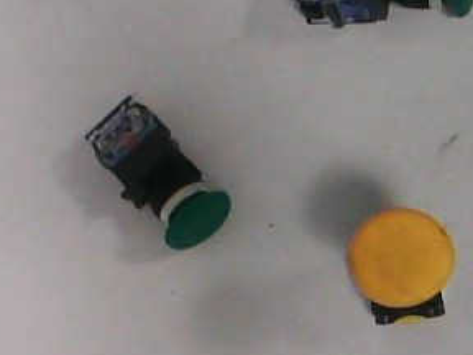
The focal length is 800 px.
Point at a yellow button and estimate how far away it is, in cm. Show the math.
Position in the image: (399, 252)
Endpoints: (347, 258), (454, 258)
Size in the image = 454 − 347 = 107 px
Real size ≈ 3.9 cm
Depth = focal length × real size / size in the image = 800 × 3.9 / 107 = 29.2 cm
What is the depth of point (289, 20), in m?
0.41
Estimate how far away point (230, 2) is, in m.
0.43
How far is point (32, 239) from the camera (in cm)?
45.0
